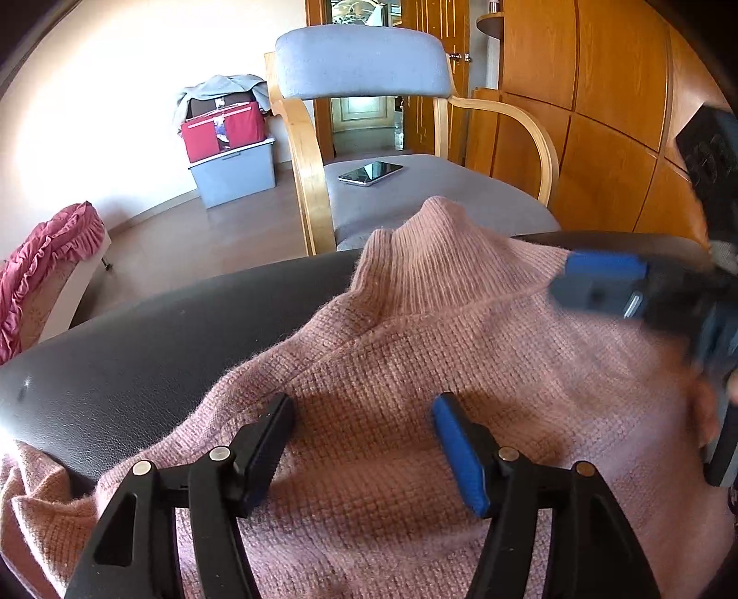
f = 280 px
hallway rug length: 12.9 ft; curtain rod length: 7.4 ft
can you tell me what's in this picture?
a pink knitted garment is spread over a dark padded surface in front of gripper jaws, with a chair, some stacked containers and wooden panels behind it.

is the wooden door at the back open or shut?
it's open, and you can see into the space beyond it.

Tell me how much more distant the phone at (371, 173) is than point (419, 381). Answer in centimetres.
43.8 centimeters

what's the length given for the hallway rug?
the hallway rug is listed as 12.9 ft long.

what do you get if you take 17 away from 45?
45 minus 17 is 28.

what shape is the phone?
a flat rectangle with rounded corners

